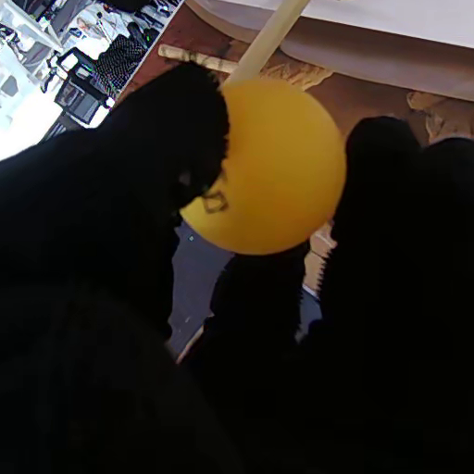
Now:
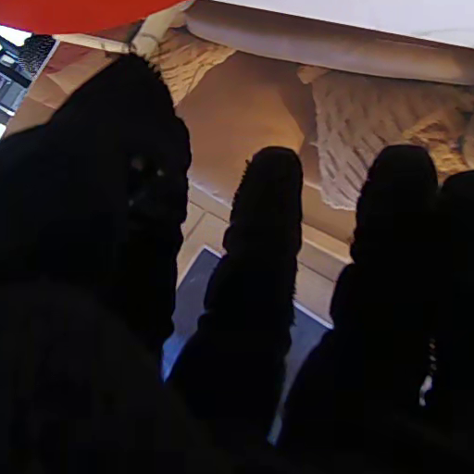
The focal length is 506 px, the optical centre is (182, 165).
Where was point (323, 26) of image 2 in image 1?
[440, 49]
